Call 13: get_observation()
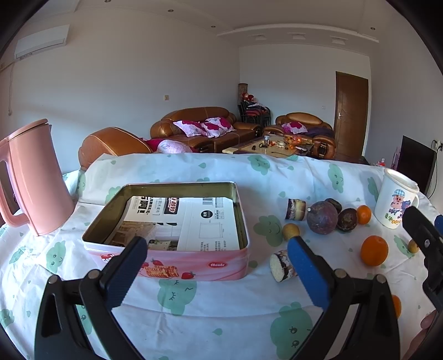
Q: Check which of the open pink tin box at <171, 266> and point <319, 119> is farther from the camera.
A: Point <319, 119>
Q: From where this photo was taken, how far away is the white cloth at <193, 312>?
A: 13.2 cm
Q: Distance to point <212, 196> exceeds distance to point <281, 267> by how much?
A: 14.8 cm
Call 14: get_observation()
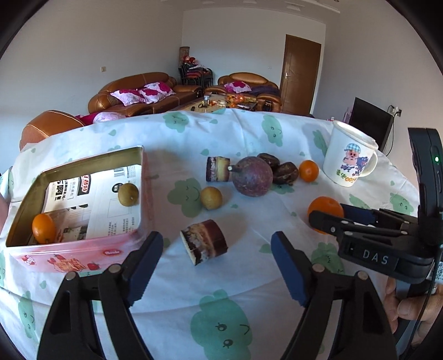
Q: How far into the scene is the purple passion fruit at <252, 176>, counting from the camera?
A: 18.6 cm
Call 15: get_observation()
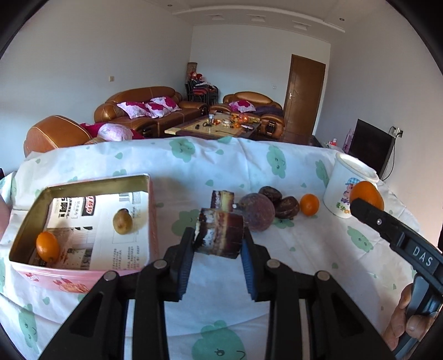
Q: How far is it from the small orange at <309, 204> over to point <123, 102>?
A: 270.2 cm
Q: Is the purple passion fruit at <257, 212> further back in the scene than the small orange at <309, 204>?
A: No
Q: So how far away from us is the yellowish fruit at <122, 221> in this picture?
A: 17.8 cm
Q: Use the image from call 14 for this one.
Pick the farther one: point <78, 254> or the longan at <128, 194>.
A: The longan at <128, 194>
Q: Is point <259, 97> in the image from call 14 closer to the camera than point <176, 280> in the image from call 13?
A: No
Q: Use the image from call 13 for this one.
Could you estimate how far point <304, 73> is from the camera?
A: 304.9 cm
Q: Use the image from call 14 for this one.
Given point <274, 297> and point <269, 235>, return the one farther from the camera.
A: Point <269, 235>
